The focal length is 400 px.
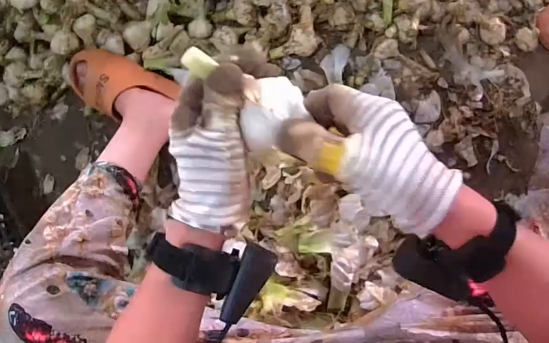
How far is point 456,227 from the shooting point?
0.245m

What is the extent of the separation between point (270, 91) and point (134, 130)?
349mm

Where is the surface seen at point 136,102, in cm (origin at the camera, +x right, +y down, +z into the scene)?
(-21.6, -11.0, 59.0)

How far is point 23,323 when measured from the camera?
0.319 m

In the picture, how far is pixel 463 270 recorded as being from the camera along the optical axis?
0.865 ft

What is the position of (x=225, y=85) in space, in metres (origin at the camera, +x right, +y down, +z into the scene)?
(-0.033, -0.058, 0.264)

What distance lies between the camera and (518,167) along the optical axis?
23.89 inches

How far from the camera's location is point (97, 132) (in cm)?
70.4

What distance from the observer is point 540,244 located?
239mm

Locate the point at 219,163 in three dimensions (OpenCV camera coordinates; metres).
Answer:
(-0.038, -0.005, 0.272)

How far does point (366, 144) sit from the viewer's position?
0.243 metres

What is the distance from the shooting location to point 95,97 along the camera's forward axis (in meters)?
0.618

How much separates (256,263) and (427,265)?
0.459 feet

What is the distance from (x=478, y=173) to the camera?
2.024ft
